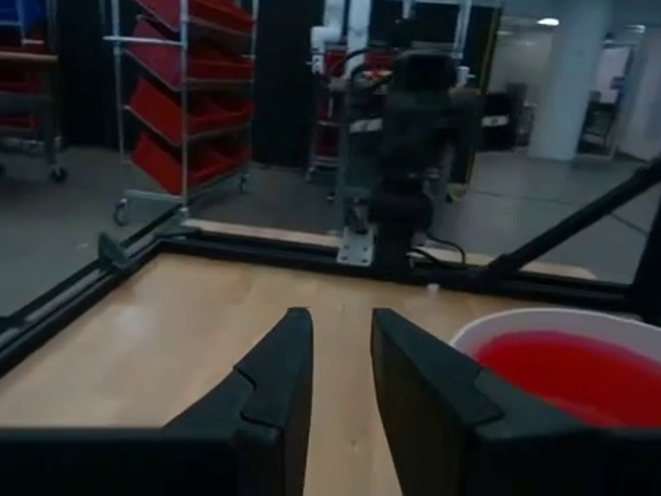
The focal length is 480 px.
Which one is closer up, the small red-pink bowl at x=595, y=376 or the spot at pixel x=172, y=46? the small red-pink bowl at x=595, y=376
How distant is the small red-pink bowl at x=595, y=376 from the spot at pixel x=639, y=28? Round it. roughly 5.6 m
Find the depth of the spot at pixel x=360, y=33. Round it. roughly 2.5 m
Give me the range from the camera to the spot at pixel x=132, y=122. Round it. roughly 3.4 m
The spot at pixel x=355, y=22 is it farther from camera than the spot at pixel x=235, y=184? no
